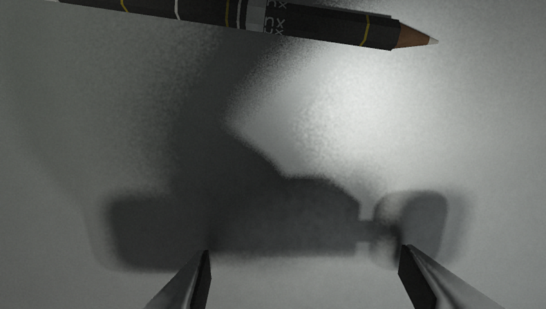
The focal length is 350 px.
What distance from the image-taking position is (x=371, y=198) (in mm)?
138

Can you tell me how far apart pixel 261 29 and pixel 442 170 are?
86mm

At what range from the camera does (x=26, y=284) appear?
6.18 inches

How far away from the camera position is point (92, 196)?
0.454ft

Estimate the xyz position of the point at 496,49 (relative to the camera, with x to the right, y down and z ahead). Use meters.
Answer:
(0.074, -0.035, 0.115)

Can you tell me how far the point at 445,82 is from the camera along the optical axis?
119mm

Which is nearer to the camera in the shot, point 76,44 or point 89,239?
point 76,44

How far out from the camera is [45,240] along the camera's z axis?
5.79 inches

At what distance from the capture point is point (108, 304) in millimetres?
162

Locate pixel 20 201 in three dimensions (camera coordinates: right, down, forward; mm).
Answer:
(-102, 19, 139)

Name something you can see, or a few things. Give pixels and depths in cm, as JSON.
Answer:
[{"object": "pencil", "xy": [277, 20], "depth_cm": 10.3}]

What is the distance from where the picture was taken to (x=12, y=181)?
136 mm

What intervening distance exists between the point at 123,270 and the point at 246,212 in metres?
0.063

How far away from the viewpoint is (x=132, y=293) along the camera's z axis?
159 mm

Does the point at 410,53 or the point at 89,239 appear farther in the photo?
the point at 89,239

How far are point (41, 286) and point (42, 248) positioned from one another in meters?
0.022

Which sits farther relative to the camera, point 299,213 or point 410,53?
point 299,213

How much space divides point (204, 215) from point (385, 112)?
0.267 ft
